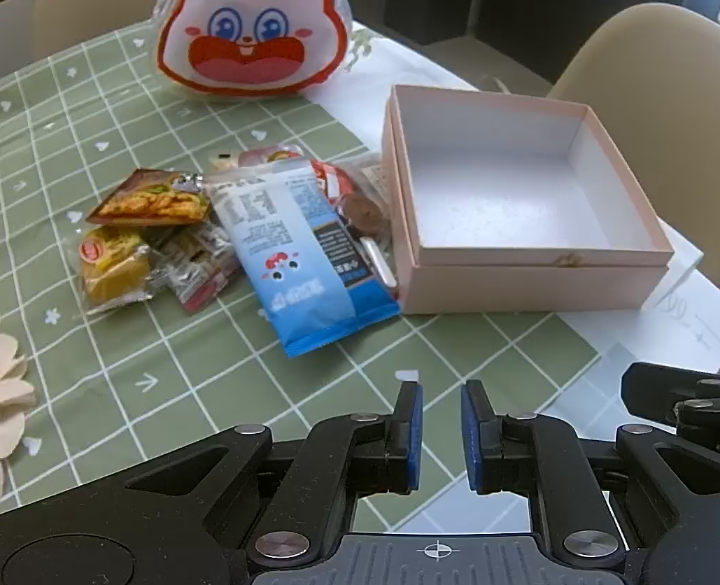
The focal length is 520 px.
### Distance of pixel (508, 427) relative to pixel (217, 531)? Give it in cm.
My estimate is 6.3 centimeters.

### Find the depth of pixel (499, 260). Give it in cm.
The camera is 34.7 centimeters from pixel (499, 260).

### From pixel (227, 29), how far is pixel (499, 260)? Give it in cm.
Close to 36.8 centimeters.

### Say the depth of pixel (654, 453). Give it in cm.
The camera is 7.8 centimeters from pixel (654, 453).

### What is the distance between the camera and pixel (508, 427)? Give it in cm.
10.4 centimeters.

